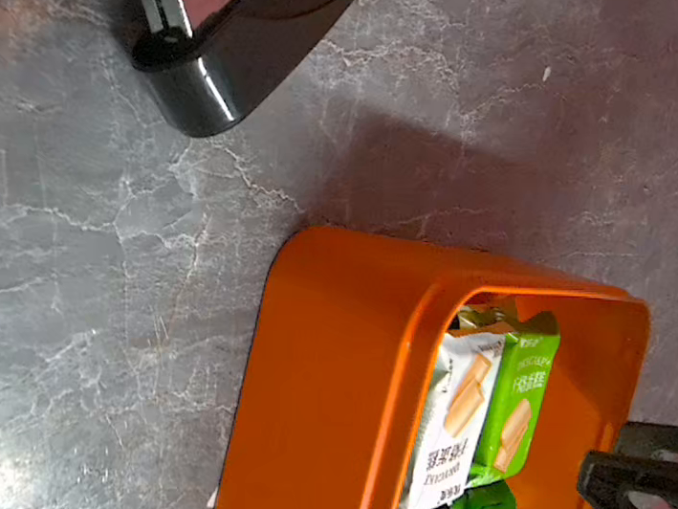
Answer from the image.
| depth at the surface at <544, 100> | 0.356 m |
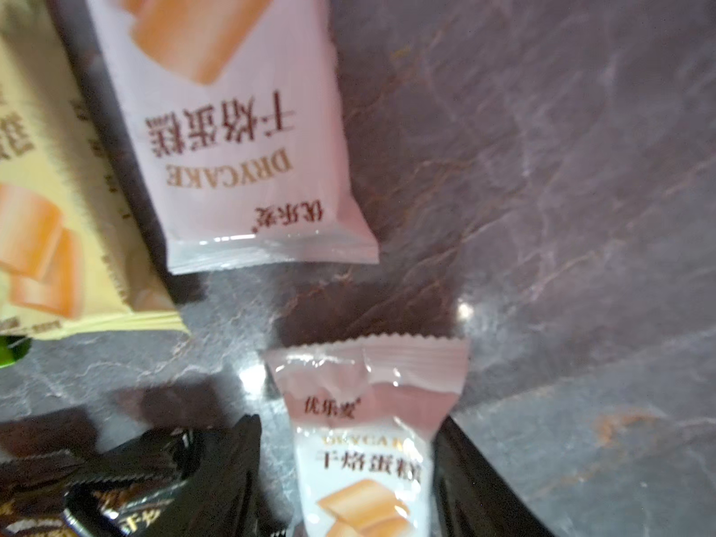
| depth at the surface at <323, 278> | 0.086 m |
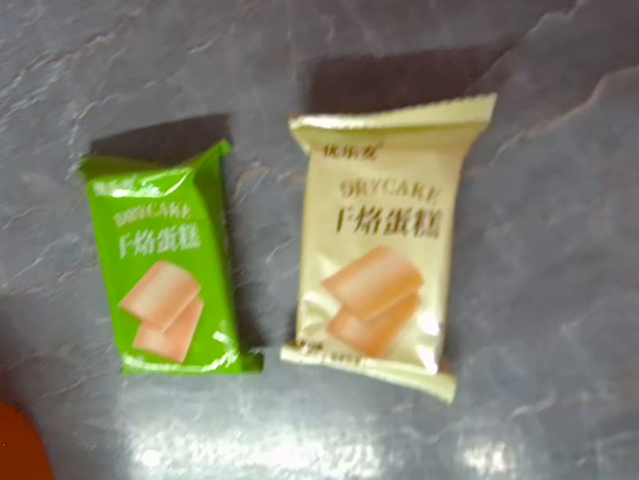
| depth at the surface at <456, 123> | 0.151 m |
